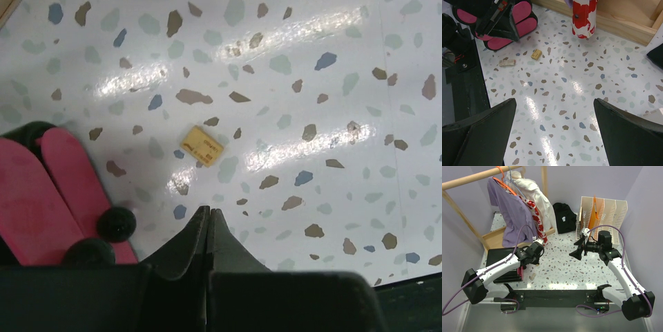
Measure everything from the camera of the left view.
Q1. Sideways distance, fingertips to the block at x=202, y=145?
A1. left by 1.1 cm

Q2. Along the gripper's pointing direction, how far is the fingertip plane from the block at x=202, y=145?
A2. 8.7 cm

